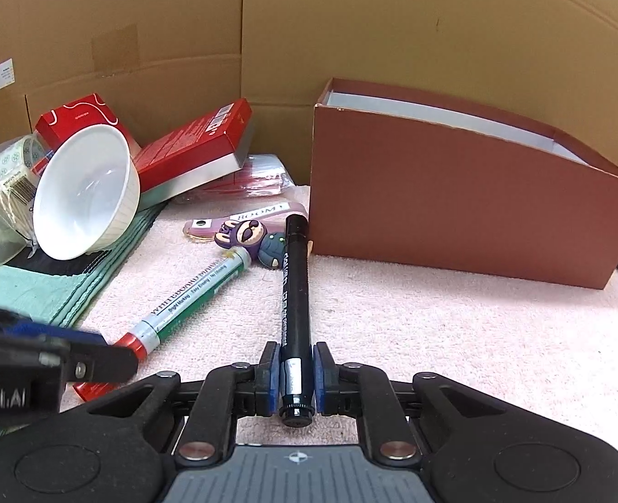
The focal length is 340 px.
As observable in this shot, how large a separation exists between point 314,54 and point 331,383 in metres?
0.355

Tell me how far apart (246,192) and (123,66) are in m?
0.245

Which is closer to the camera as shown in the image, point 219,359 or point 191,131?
point 219,359

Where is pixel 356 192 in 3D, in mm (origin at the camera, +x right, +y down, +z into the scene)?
(33, -41, 233)

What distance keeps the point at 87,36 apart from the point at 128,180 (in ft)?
0.944

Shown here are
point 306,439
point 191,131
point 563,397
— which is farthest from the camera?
point 191,131

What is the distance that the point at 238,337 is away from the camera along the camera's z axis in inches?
7.32

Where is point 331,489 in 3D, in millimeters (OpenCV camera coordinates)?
(4, 39, 46)

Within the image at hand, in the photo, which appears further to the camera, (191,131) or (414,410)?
(191,131)

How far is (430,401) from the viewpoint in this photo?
7.5cm

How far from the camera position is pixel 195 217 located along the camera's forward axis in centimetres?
30.1

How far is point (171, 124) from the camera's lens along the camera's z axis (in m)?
0.387

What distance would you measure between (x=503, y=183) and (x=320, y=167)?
13.1 cm

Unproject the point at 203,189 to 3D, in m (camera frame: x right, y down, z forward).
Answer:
(-0.105, -0.063, 0.330)

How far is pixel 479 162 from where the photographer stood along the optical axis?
0.672 feet

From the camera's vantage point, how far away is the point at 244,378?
96mm

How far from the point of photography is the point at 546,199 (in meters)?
0.212

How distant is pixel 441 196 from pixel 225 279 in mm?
157

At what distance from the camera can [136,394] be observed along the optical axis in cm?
7.6

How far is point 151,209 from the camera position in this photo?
0.314m

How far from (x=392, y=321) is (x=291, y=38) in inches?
12.41

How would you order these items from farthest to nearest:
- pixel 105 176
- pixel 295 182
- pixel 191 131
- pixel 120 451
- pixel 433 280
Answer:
pixel 295 182
pixel 191 131
pixel 105 176
pixel 433 280
pixel 120 451

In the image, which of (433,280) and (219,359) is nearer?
(219,359)
